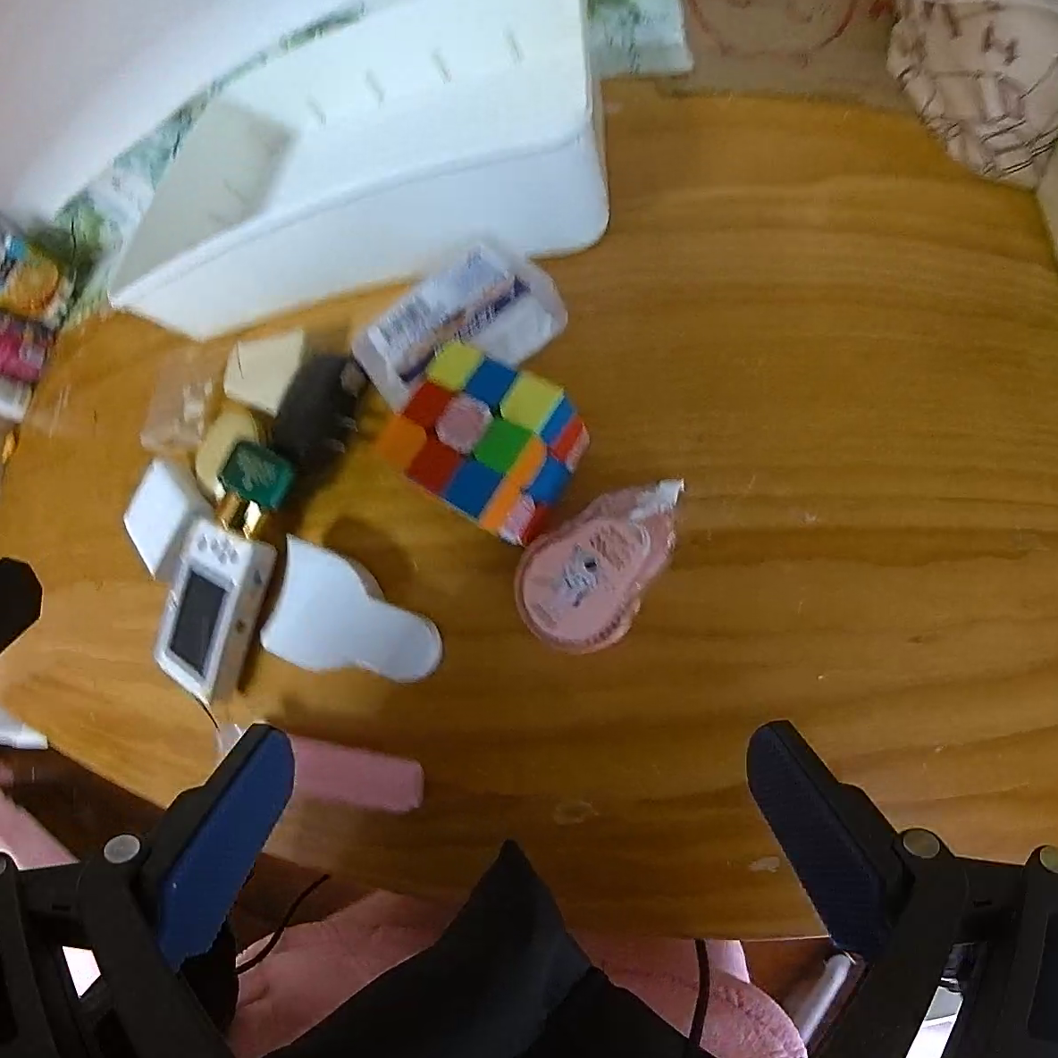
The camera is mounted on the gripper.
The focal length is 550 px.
<question>Rotate this image 180 degrees: would the colour cube at (486, 448) then appear lower than the pink bar?</question>
<answer>yes</answer>
<question>Suppose the empty white bin at (369, 135) and a cup placed at the exact middle of the image trade positions. Which way does the empty white bin at (369, 135) travel, left or right?</question>
<answer>right</answer>
<question>Which direction, right or left, would you tug the pink bar to get it farther from the middle of the image?</question>
<answer>left</answer>
<question>Scrolling through this picture from its lower end, which of the pink tape dispenser or the pink bar do you come across first?</question>
<answer>the pink bar</answer>
<question>Would a block dropped immediately to the image-left of the pink tape dispenser crowd the space between the pink tape dispenser and the pink bar?</question>
<answer>yes</answer>
